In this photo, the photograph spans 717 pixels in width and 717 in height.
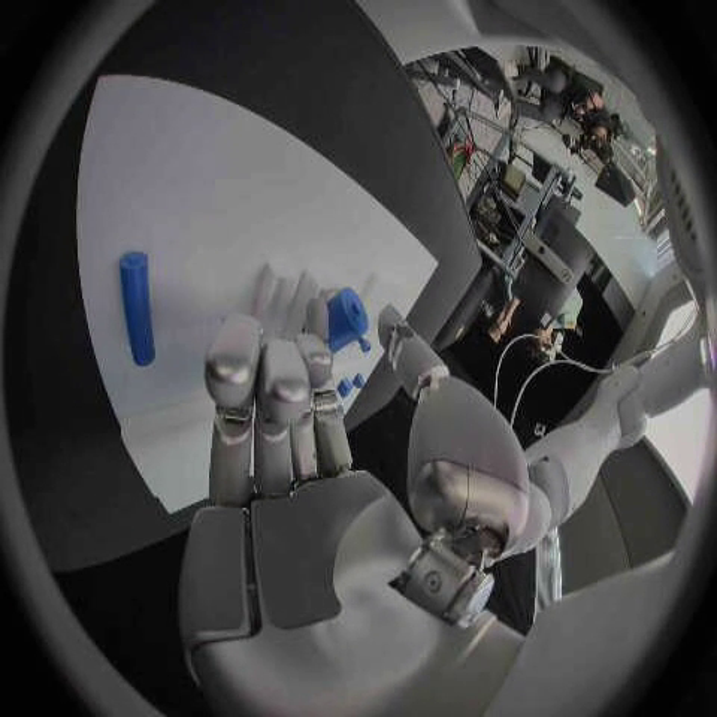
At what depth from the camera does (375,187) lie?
0.134 m

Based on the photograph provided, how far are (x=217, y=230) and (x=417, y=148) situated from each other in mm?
158

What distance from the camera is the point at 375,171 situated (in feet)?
0.405

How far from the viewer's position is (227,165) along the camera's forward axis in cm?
6.7

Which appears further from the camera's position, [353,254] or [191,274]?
[353,254]

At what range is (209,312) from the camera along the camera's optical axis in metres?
0.109

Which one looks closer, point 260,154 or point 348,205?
point 260,154

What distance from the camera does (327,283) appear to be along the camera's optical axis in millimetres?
165

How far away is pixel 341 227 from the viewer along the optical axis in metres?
0.138

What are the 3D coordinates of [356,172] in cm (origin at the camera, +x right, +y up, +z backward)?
(0.2, 10.2, -11.6)

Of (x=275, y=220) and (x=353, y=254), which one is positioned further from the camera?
(x=353, y=254)

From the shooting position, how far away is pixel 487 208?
91.2 centimetres

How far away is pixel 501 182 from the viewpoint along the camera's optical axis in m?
0.802

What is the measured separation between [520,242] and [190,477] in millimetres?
1484

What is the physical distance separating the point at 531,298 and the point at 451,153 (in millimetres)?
823

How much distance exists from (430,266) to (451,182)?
0.110m

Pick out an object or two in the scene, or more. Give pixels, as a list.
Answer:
- blue cylinder [136,306]

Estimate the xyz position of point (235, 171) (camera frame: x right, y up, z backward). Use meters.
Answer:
(-0.058, 0.073, -0.072)
